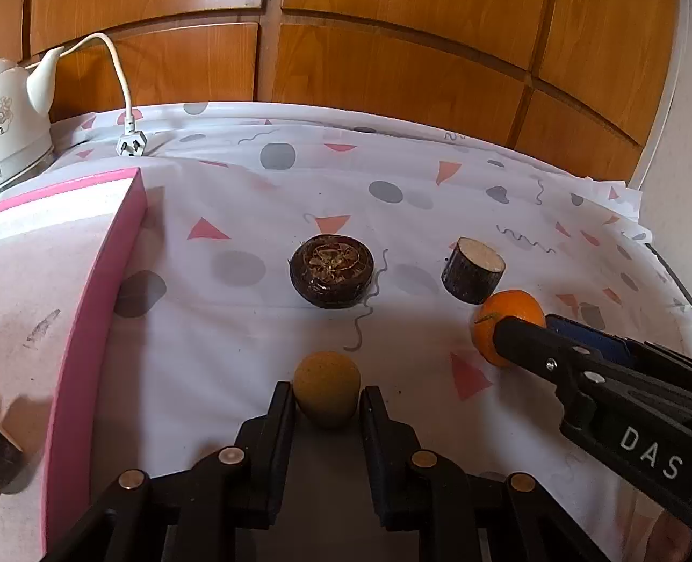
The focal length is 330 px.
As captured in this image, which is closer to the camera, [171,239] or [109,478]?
[109,478]

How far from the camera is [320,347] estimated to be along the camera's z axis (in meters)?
0.140

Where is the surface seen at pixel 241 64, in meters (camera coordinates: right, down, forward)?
(-0.126, -0.279, 0.339)

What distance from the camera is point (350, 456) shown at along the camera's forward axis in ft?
0.341

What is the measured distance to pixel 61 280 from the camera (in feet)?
0.432

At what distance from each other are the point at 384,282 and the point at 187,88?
37.5cm

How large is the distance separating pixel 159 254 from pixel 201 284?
3.7 centimetres

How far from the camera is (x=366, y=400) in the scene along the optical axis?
107mm

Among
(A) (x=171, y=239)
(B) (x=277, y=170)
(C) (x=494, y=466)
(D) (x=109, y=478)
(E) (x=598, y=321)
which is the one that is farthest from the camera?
(B) (x=277, y=170)

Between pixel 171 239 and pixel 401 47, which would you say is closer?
pixel 171 239

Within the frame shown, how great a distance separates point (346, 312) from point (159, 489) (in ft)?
0.379

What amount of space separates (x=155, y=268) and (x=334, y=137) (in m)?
0.263

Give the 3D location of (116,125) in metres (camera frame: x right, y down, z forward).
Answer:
(-0.279, -0.203, 0.305)

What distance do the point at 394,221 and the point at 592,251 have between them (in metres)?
0.261

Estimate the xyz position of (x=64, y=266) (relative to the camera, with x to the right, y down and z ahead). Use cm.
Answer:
(-16.2, -1.3, 14.0)

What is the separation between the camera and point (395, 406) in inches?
4.91

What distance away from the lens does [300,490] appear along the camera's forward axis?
0.091 m

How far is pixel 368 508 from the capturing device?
9.0 cm

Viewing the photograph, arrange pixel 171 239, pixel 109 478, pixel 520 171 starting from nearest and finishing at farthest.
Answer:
pixel 109 478 < pixel 171 239 < pixel 520 171

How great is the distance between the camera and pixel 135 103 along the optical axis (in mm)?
334

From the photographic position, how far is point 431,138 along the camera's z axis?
1.360 ft

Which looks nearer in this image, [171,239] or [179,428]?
[179,428]

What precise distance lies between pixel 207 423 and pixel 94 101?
1.560ft
